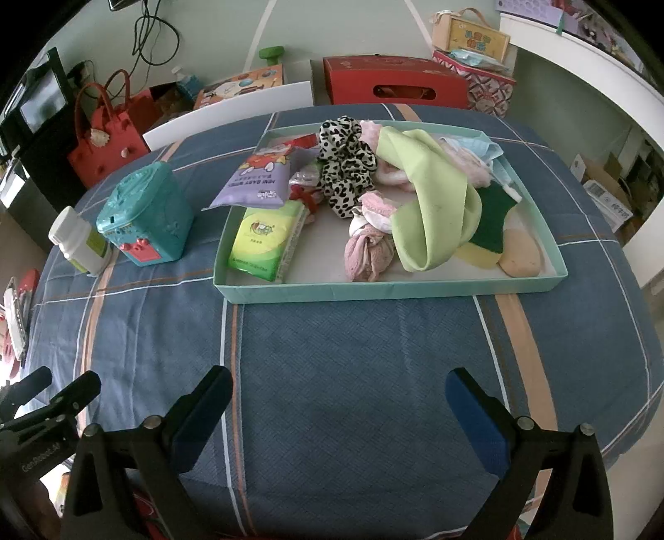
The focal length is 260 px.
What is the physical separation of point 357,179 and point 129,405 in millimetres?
286

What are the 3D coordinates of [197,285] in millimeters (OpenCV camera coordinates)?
(-125, -6, 207)

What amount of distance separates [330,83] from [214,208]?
1.343ft

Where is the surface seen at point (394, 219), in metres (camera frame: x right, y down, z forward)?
(0.034, -0.042, 0.140)

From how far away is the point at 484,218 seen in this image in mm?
177

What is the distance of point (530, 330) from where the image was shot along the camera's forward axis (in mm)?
164

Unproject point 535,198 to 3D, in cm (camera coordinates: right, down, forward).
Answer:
(24.5, -11.5, 22.5)

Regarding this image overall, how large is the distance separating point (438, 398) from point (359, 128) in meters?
0.230

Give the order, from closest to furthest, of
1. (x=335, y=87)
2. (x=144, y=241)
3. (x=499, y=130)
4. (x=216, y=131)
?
(x=144, y=241)
(x=499, y=130)
(x=216, y=131)
(x=335, y=87)

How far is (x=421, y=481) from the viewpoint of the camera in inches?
4.91

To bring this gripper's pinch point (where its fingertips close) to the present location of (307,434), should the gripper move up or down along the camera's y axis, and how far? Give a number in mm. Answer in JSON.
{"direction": "down", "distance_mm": 55}

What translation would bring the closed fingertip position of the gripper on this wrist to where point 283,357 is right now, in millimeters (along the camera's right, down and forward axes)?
(-38, 9, 44)

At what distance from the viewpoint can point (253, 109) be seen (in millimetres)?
399

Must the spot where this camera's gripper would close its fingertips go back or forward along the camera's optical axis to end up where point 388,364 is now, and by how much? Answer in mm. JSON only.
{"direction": "forward", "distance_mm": 37}

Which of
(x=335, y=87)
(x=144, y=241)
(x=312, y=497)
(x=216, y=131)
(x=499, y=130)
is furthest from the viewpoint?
(x=335, y=87)

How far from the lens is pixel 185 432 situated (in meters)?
0.062

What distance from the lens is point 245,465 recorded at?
0.446 ft

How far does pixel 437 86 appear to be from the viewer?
0.408 metres

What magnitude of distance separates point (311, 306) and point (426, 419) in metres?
0.115

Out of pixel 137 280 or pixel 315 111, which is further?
pixel 315 111

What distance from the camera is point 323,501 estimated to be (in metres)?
0.123

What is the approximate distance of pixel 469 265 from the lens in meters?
0.194

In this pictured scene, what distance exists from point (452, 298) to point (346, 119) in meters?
0.178

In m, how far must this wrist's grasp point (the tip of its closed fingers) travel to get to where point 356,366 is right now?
0.042

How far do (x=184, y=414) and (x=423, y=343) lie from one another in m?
0.152

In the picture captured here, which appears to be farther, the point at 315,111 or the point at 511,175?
the point at 315,111

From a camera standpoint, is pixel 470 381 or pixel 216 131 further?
pixel 216 131
